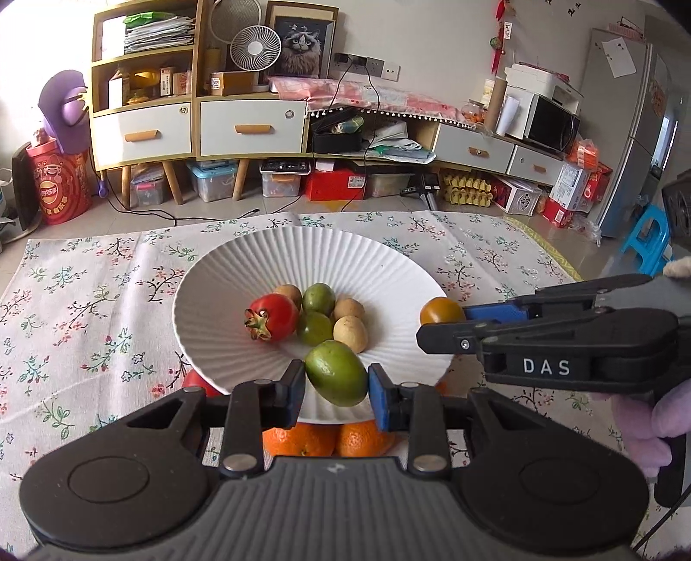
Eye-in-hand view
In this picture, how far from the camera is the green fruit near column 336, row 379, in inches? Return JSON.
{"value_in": 5.6}
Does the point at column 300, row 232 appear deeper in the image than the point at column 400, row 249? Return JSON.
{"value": false}
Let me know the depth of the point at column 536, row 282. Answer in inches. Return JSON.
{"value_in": 14.7}
